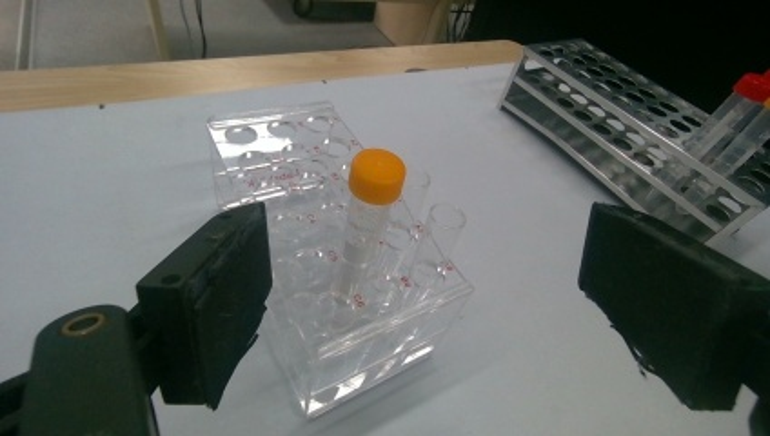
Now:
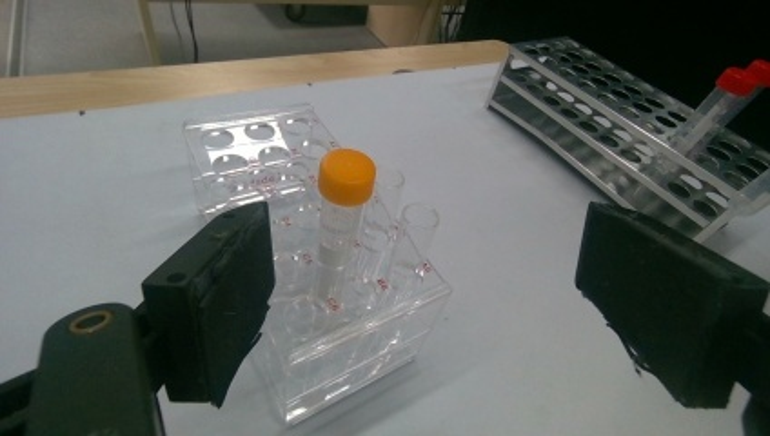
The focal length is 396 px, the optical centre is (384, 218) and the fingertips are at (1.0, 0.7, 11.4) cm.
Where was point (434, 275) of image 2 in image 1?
[456, 274]
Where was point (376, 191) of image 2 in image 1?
[404, 191]
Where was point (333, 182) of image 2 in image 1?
[364, 181]
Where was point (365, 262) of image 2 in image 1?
[387, 260]
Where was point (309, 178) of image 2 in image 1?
[331, 176]
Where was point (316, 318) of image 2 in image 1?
[336, 314]
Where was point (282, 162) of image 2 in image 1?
[304, 159]
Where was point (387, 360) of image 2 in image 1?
[404, 357]
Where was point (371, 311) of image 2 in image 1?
[393, 308]
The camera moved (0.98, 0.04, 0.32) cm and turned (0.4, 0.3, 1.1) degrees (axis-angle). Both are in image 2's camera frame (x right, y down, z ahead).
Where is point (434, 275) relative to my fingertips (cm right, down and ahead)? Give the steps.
Same point in image 1: (456, 274)
Lens distortion: small
Corrected for the turn = (456, 274) rotated by (-0.4, -0.3, -1.1) degrees = (455, 275)
Shift in x = 455 − 434 = 21 px
Pixels from centre = 455 − 384 = 71 px
Depth = (focal length × move right − pixels from centre × move ahead) ÷ shift = (396 × 0.98 − 71 × 0.32) ÷ 21 = (388.08 − 22.72) ÷ 21 = 365.36 ÷ 21 = 17.4 cm
Right of the camera = (x − centre x) × depth ÷ focal length = (434 − 384) × 17.4 ÷ 396 = 2.2 cm
Down from the camera = (y − centre y) × depth ÷ focal length = (275 − 218) × 17.4 ÷ 396 = 2.5 cm
Offset = (right, down, depth) − fingertips = (2.2, 2.5, 17.4) − (1.0, 0.7, 11.4) = (1.2, 1.8, 6.0) cm
Between the fingers? no
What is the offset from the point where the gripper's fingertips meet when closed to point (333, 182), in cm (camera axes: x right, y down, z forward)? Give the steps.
Same point in image 1: (364, 181)
Lens distortion: small
Corrected for the turn = (364, 181) rotated by (-0.4, -0.3, -1.1) degrees = (361, 184)
Shift in x = 361 − 333 = 28 px
Pixels from centre = 361 − 384 = -23 px
Depth = (focal length × move right − pixels from centre × move ahead) ÷ shift = (396 × 0.98 − (-23) × 0.32) ÷ 28 = (388.08 − (-7.36)) ÷ 28 = 395.44 ÷ 28 = 14.1 cm
Right of the camera = (x − centre x) × depth ÷ focal length = (333 − 384) × 14.1 ÷ 396 = -1.8 cm
Down from the camera = (y − centre y) × depth ÷ focal length = (182 − 218) × 14.1 ÷ 396 = -1.3 cm
Offset = (right, down, depth) − fingertips = (-1.8, -1.3, 14.1) − (1.0, 0.7, 11.4) = (-2.8, -2.0, 2.7) cm
Between the fingers? no
